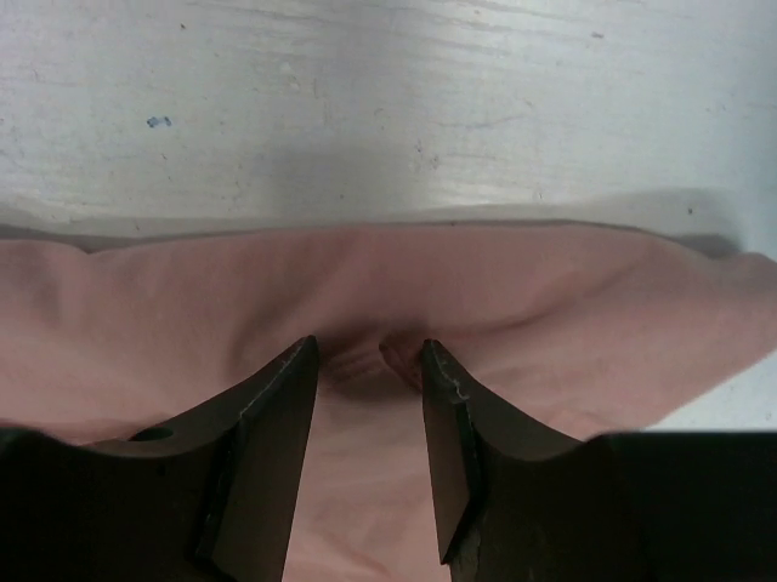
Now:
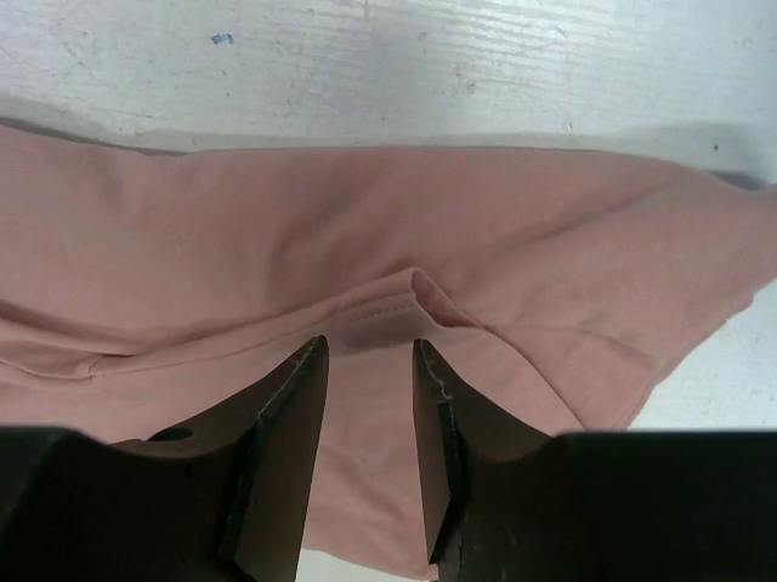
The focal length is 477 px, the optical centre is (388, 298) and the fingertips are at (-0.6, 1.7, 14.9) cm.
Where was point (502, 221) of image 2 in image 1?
[478, 300]
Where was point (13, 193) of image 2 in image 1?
out of view
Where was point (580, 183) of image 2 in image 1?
[557, 255]
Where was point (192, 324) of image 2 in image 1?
[144, 418]
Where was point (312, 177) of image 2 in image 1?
[271, 260]
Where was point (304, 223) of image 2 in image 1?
[262, 315]
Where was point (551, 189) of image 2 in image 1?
[527, 262]
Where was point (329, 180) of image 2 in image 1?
[289, 263]
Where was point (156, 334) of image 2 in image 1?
[105, 425]
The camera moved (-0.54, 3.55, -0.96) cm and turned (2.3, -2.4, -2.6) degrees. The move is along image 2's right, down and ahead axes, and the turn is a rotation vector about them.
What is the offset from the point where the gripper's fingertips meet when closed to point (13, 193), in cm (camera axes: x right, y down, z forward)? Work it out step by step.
Same point in image 1: out of view, so can't triangulate
Estimated depth ~ 15.6 cm
Right of the camera ~ -12.5 cm
Down from the camera ~ -3.5 cm
From the fingertips = (right, down, depth) - fingertips = (-12.5, -3.5, 15.6) - (-0.6, 1.7, 14.9) = (-11.9, -5.2, 0.7) cm
Is that point where the fingertips would close? no
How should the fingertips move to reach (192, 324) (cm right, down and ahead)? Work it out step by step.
Same point in image 1: (144, 418)
Lens distortion: small
Corrected for the turn = (144, 418) rotated by (-2.3, 2.4, 2.6) degrees = (161, 425)
Parallax in y = 425 - 324 = 101 px
Pixels from centre = 425 - 298 = 127 px
Depth = (focal length * move down - pixels from centre * move ahead) / parallax = (477 * 3.55 - 127 * (-0.96)) / 101 = (1693.35 - (-121.92)) / 101 = 1815.27 / 101 = 18.0 cm
Right of the camera = (x - centre x) * depth / focal length = (192 - 388) * 18.0 / 477 = -7.4 cm
Down from the camera = (y - centre y) * depth / focal length = (324 - 298) * 18.0 / 477 = 1.0 cm
From the fingertips = (right, down, depth) - fingertips = (-7.4, 1.0, 18.0) - (-0.6, 1.7, 14.9) = (-6.8, -0.7, 3.1) cm
Is that point where the fingertips would close? no
